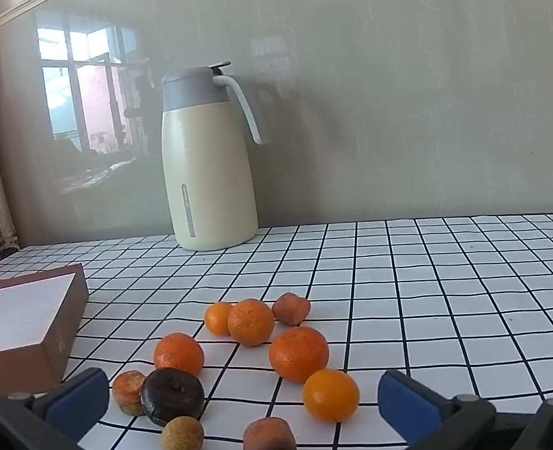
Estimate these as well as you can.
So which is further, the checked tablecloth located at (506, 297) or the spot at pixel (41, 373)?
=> the checked tablecloth located at (506, 297)
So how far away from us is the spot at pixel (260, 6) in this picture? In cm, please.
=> 64.2 cm
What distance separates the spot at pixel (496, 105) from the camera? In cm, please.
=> 60.4 cm
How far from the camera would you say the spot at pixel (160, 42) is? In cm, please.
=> 69.1 cm
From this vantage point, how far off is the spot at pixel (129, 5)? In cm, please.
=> 68.2 cm
